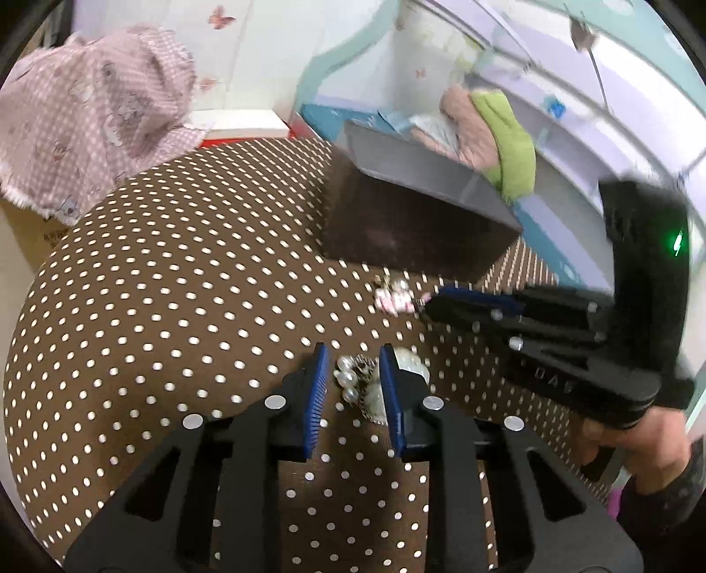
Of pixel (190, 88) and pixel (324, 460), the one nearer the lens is pixel (324, 460).
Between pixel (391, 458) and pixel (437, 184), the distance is 16.2cm.
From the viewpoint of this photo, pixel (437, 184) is 16.1cm away.
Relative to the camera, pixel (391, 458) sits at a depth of 11.1cm.
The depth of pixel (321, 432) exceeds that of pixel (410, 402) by 3.3cm.
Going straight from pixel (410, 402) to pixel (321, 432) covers 5.5cm.
